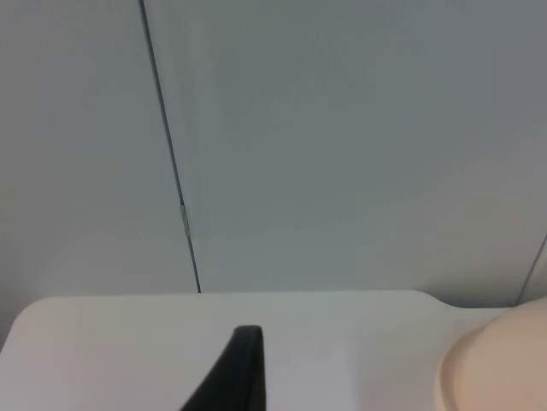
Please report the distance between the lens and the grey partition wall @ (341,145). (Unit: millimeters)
502 millimeters
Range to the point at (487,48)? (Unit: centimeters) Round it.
44 centimeters
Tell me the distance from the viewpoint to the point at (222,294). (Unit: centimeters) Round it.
65 centimeters
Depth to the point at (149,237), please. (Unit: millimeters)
584 millimeters
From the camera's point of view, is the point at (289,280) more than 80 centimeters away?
no
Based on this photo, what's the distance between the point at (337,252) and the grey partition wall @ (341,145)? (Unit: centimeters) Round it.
15 centimeters
